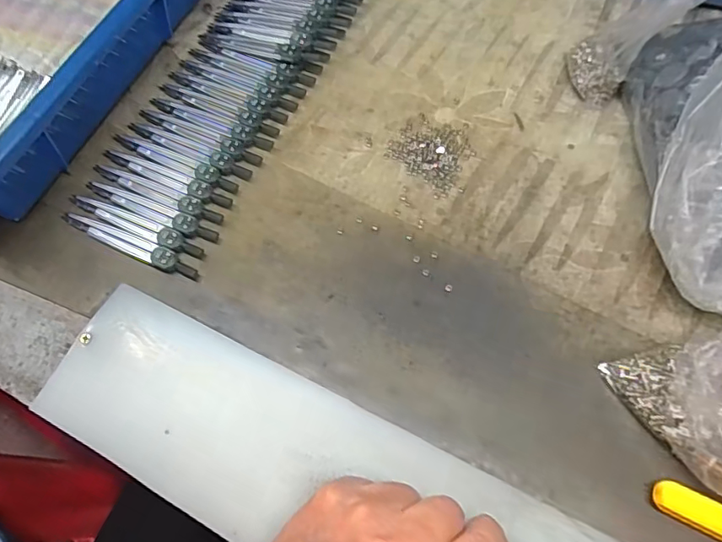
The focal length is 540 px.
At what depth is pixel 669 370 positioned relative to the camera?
1.113ft

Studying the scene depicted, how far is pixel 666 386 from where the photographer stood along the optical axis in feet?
1.10

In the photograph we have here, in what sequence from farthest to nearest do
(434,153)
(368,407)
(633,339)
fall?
1. (434,153)
2. (633,339)
3. (368,407)

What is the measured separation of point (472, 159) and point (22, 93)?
33.1 cm

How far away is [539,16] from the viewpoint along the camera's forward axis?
0.46 metres

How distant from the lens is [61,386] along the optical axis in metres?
0.30

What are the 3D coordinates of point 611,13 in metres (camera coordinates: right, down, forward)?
(0.201, -0.213, 0.468)

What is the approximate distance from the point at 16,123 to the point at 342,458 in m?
0.28

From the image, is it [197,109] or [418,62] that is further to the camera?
[418,62]

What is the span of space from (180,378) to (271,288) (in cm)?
8.2

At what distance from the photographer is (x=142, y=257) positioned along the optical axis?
0.34 metres

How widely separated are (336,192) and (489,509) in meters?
0.21

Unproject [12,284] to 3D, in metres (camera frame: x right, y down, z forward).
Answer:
(-0.237, 0.011, 0.331)

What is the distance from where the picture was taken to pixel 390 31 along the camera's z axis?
0.45 meters

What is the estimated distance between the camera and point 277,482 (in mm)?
299

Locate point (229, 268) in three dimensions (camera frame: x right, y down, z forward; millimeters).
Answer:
(-89, -2, 353)

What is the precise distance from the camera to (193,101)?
1.304ft

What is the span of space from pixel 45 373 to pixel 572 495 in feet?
1.00

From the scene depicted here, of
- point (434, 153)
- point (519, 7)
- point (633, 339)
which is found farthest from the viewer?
point (519, 7)

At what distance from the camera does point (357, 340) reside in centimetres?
34.5

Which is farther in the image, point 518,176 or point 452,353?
point 518,176

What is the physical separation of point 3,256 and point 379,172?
0.27 m

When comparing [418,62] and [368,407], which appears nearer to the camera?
[368,407]
